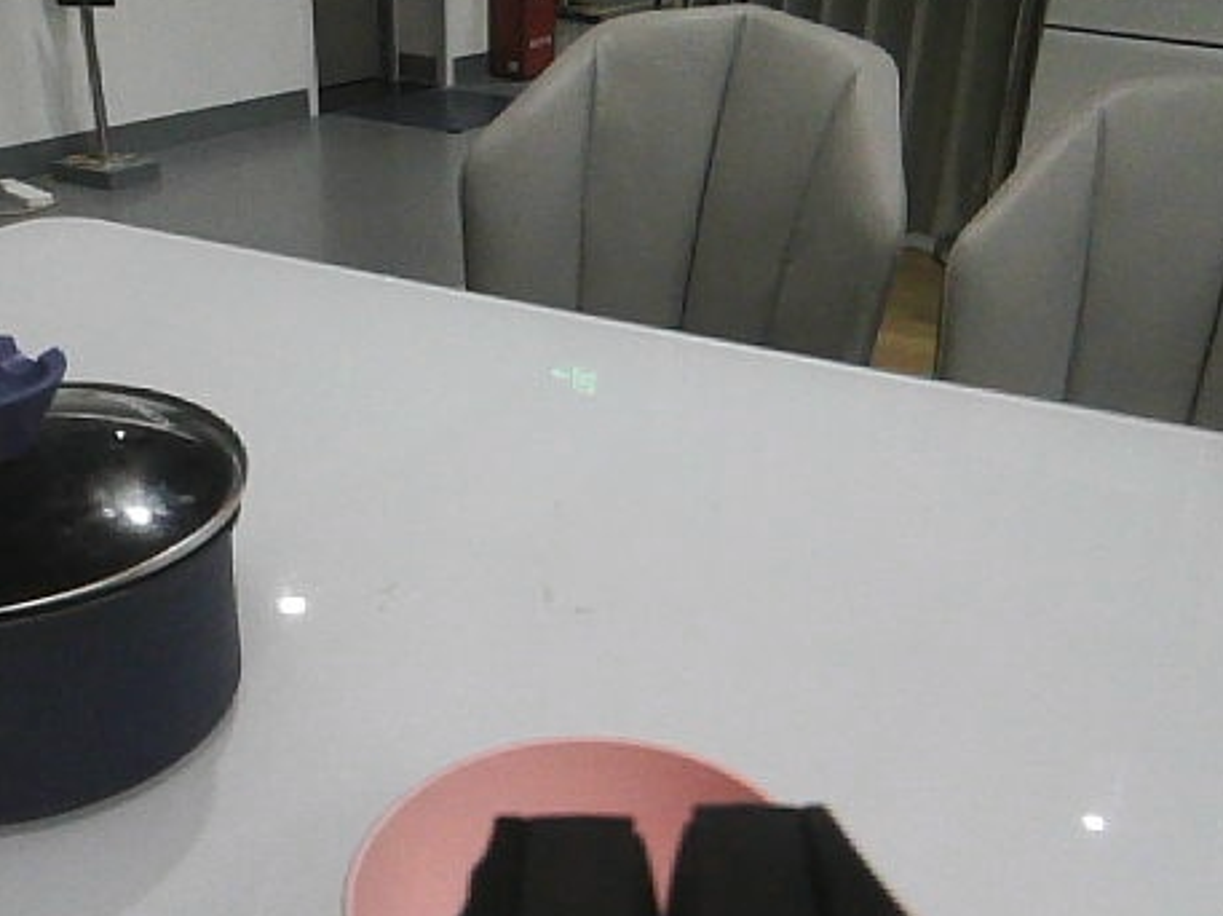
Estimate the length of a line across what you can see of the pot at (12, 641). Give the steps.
Physical span ≈ 17.1 cm
Opposite edges: (14, 344), (14, 820)
Span in the image = 820 − 344 = 476 px
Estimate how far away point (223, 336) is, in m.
0.905
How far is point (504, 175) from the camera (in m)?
1.400
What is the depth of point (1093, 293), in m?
1.262
